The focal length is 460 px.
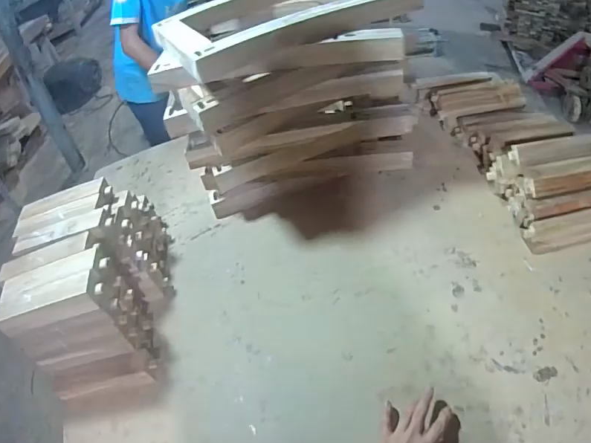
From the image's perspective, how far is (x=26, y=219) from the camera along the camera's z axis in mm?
789

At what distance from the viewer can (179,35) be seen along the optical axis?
757 mm

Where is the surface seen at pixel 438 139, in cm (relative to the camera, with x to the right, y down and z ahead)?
(33.2, -20.5, 105.6)

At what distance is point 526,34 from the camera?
263.3 cm

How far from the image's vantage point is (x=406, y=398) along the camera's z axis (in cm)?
64.9

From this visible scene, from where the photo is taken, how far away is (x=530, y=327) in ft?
2.261

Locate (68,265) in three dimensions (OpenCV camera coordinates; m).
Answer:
(-0.371, 0.052, 0.676)

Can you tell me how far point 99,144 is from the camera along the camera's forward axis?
9.124ft

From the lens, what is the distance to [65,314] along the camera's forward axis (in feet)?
2.162

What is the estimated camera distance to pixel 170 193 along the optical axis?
107.5cm

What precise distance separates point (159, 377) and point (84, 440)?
7.57 inches

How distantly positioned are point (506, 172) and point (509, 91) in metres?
0.320

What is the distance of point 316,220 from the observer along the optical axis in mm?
930

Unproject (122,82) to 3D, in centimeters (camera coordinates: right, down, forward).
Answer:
(-64.8, -53.1, 156.5)

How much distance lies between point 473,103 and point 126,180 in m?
0.906
